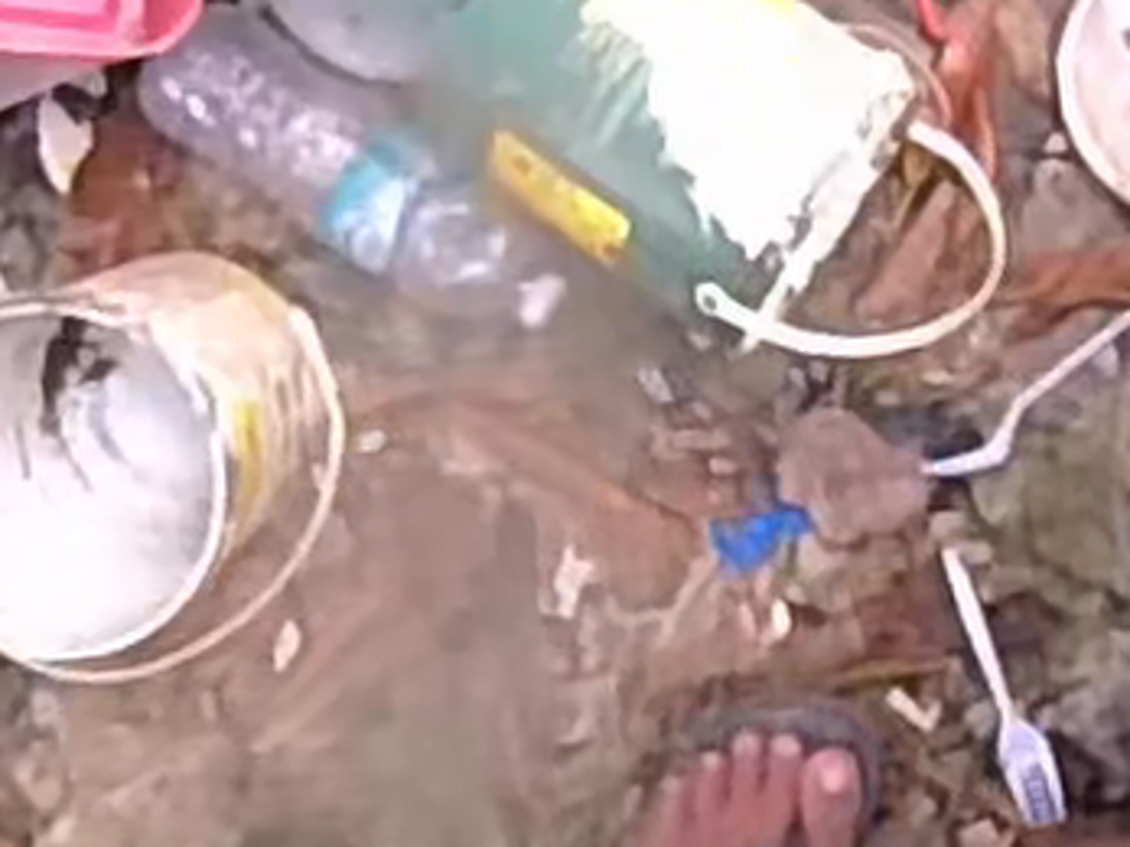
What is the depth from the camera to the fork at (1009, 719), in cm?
128.8
